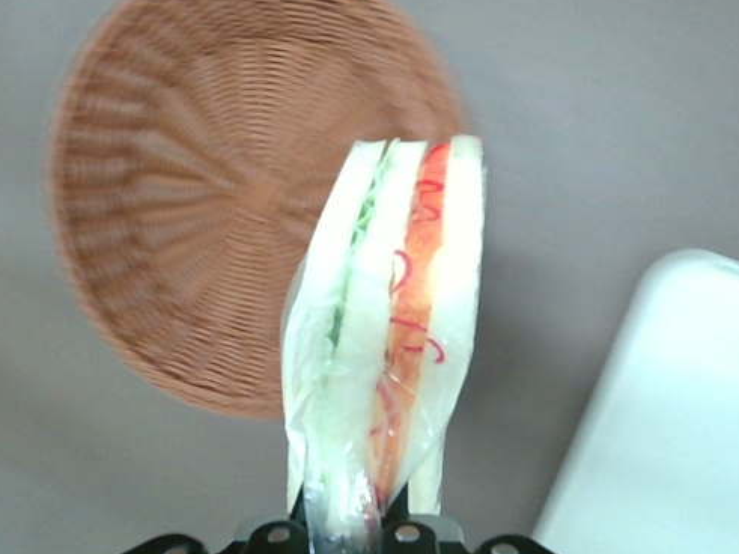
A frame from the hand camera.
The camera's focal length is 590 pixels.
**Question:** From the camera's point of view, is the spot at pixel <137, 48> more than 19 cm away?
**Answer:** yep

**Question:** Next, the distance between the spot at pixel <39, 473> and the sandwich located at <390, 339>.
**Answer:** about 48.2 cm

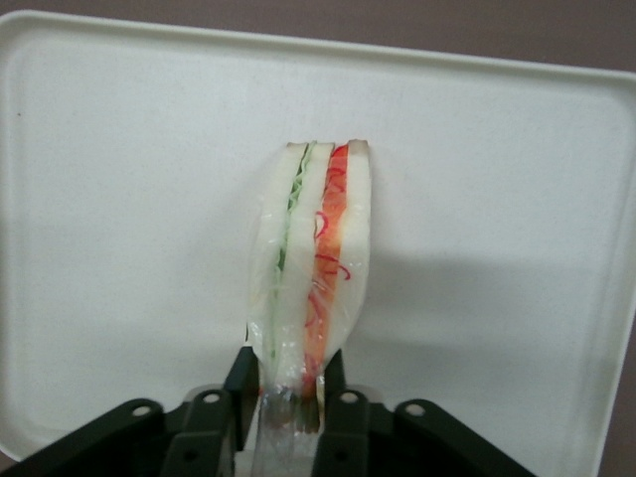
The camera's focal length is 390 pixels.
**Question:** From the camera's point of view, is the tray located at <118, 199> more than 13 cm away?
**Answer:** yep

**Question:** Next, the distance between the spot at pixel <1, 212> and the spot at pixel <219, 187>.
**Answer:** about 13.1 cm

